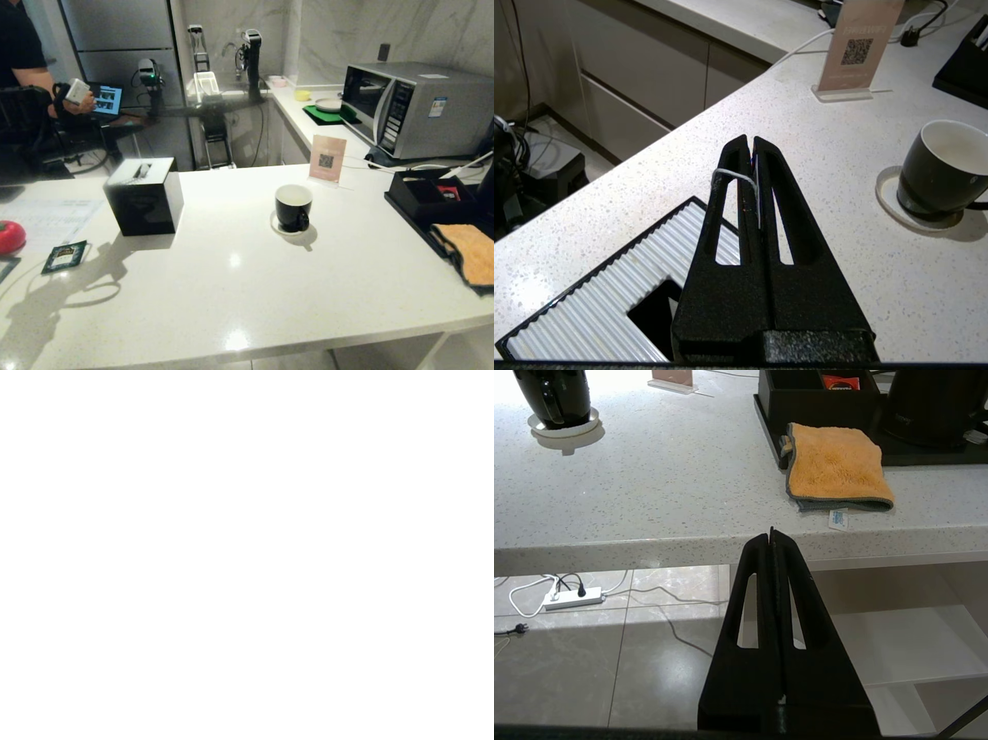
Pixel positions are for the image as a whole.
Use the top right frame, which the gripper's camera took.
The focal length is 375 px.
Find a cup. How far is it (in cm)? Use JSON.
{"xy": [949, 169], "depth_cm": 37.9}
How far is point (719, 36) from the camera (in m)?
0.810
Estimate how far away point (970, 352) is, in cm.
34.1
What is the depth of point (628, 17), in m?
1.009
